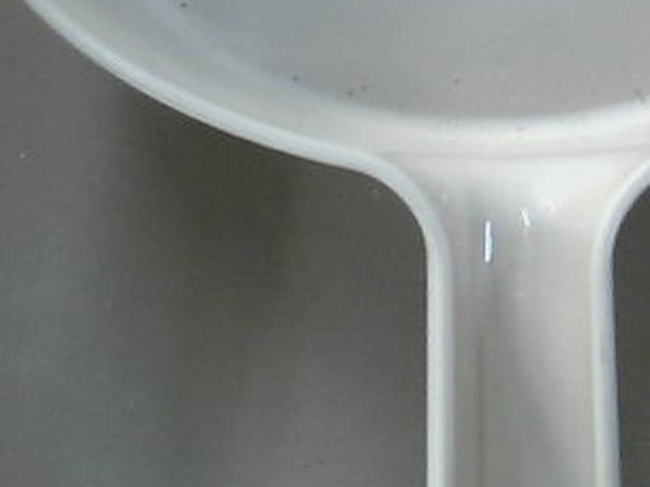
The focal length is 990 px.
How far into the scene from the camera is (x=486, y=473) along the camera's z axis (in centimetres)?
17.3

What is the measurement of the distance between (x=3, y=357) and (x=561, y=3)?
0.15 metres

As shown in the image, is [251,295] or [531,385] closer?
[531,385]

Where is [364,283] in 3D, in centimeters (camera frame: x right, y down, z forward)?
(0.9, 0.9, 22.7)

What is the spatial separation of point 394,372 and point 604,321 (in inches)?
2.88

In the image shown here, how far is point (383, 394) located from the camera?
0.23 meters

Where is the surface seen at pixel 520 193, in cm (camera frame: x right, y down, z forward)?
(3.4, -0.9, 17.1)

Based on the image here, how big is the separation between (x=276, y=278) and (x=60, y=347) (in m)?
0.05

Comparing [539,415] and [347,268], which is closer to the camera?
[539,415]

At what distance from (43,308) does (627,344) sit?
134mm

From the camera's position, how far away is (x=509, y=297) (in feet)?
0.55

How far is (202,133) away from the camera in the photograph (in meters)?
0.23

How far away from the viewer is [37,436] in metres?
0.24

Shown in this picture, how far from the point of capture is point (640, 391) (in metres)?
0.22

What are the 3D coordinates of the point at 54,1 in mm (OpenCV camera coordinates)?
(-47, -42, 185)

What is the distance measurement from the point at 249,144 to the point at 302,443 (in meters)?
0.07

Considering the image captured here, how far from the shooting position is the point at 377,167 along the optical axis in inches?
7.18

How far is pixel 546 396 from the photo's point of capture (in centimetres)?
16.5

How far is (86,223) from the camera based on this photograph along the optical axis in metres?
0.24

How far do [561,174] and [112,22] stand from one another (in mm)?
94

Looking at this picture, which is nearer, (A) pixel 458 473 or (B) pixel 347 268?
(A) pixel 458 473
